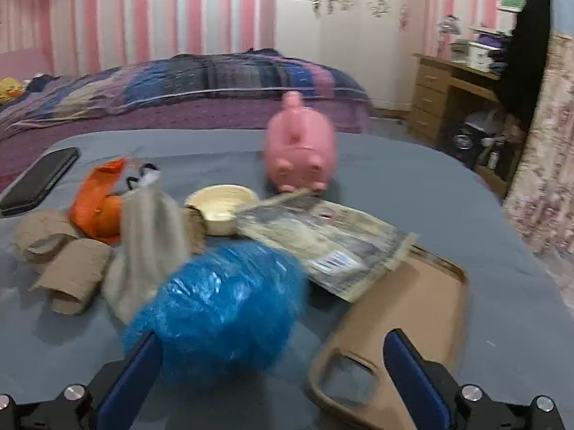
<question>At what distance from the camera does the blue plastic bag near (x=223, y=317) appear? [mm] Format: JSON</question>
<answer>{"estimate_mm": 112}</answer>
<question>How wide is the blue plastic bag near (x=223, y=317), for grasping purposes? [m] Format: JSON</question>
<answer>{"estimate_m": 0.059}</answer>
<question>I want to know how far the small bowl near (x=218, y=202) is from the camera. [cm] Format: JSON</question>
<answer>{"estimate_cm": 25.8}</answer>
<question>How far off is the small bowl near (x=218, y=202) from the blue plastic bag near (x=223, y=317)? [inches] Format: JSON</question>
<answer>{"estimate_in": 6.4}</answer>
